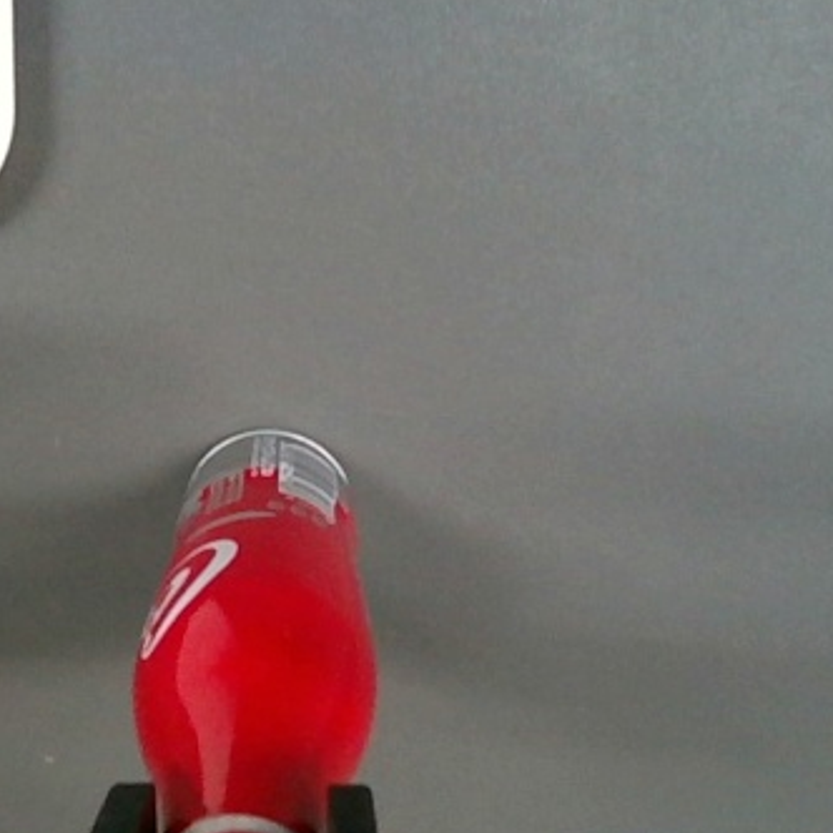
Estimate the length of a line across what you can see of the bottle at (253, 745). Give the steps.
Real size ≈ 4.1 cm
Endpoints: (141, 745), (365, 745)
Apparent size = 365 − 141 = 224 px
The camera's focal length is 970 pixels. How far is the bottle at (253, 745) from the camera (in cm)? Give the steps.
Depth = focal length × real size / apparent size = 970 × 4.1 / 224 = 17.8 cm
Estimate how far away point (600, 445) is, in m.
0.295
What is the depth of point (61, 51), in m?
0.253
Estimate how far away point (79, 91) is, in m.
0.256
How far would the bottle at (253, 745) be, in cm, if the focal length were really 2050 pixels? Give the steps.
Depth = focal length × real size / apparent size = 2050 × 4.1 / 224 = 37.5 cm
